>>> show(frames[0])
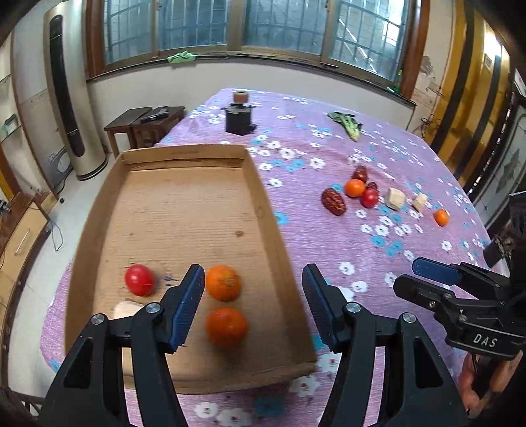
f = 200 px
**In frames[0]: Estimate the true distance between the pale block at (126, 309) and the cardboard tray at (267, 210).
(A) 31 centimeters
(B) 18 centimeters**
(B) 18 centimeters

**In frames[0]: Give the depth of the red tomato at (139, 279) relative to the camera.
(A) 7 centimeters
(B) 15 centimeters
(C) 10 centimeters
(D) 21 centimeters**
(B) 15 centimeters

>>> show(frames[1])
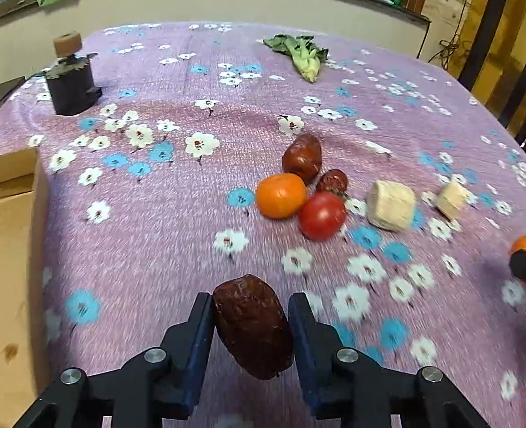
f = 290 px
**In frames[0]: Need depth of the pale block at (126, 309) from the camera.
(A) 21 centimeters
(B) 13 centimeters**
(B) 13 centimeters

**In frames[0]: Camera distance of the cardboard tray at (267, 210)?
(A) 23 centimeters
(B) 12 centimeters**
(A) 23 centimeters

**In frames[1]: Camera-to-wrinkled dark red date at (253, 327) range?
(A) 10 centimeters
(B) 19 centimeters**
(A) 10 centimeters

